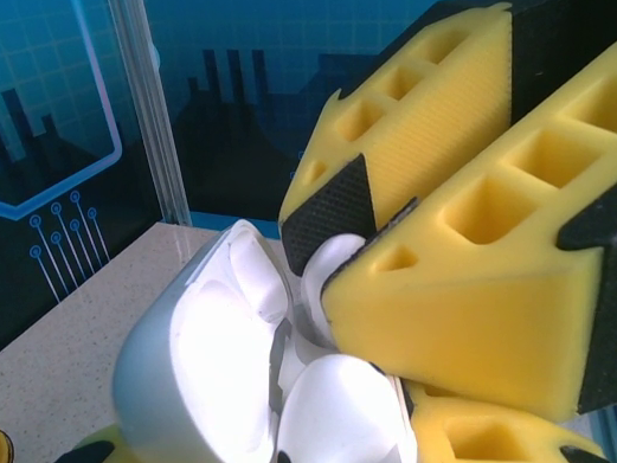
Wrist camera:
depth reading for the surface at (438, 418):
6 cm
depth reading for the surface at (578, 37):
9 cm
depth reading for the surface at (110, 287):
72 cm
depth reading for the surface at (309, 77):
70 cm
